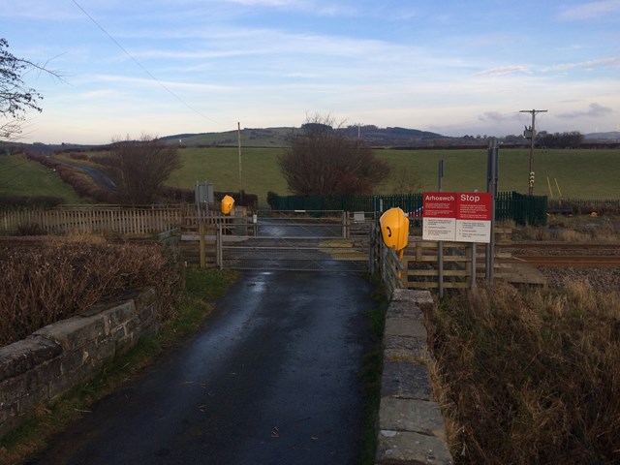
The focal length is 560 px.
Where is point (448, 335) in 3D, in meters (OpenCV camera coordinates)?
(2.00, 1.49, 8.16)

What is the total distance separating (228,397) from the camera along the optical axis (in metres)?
6.43

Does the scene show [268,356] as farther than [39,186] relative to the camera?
No

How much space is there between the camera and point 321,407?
611 centimetres

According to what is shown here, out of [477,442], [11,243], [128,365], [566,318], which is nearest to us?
[477,442]

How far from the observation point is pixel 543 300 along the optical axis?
1090cm

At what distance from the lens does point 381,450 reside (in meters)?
4.04

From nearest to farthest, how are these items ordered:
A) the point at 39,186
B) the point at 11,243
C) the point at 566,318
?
the point at 566,318
the point at 11,243
the point at 39,186

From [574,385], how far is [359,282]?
732 cm

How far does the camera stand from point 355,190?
1658 inches

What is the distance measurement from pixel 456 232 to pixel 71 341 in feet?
25.4

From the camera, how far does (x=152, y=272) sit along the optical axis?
8.80 meters

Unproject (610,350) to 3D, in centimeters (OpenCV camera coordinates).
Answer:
(396, 155, 741)

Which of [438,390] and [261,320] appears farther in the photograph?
[261,320]

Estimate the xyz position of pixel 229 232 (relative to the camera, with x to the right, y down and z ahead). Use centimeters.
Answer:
(-330, -2, 2297)

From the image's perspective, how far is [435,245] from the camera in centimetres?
1327

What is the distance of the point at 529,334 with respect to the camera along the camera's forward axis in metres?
8.45

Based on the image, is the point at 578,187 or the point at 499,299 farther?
the point at 578,187

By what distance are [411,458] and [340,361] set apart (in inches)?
149

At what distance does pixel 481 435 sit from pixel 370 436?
1213 mm

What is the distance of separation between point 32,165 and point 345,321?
2519 inches

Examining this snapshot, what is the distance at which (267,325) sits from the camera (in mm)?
9625

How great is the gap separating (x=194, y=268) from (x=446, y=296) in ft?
21.9
